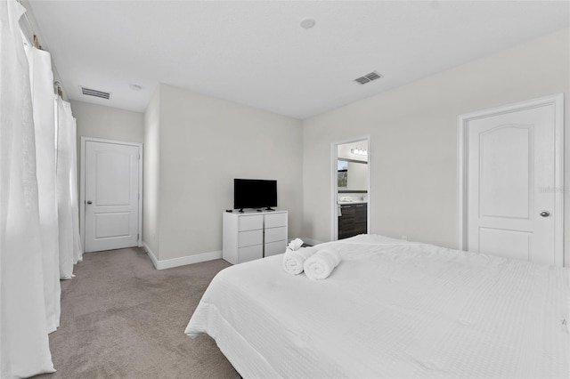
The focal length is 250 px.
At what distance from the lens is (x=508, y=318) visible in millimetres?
1093

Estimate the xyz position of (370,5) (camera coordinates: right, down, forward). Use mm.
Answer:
(686, -1467, 2008)

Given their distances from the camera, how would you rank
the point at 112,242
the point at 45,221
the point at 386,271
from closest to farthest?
the point at 386,271 → the point at 45,221 → the point at 112,242

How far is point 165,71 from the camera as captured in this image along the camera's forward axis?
3117 millimetres

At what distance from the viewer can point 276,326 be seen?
1.14 m

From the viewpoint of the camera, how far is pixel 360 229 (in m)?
5.39

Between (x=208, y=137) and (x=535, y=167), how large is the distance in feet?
12.9

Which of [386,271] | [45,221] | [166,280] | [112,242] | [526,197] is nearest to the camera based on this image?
[386,271]

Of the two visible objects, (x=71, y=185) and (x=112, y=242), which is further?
(x=112, y=242)

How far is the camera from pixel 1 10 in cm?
130

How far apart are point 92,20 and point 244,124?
2332mm

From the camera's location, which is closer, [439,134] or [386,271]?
[386,271]

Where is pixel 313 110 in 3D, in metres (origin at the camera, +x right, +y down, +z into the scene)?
(0.51, -1.42, 4.54)

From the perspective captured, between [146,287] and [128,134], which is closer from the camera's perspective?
[146,287]

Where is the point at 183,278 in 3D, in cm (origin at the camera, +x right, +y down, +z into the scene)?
(-127, 110, 313)

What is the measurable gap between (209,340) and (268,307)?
0.97 metres

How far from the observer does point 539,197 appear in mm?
2395

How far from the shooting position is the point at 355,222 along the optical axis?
5.32 metres

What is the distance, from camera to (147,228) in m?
4.35

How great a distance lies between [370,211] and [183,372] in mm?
3048

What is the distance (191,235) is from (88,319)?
1.66m

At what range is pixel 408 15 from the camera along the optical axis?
83.0 inches

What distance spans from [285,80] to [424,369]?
3.28 meters
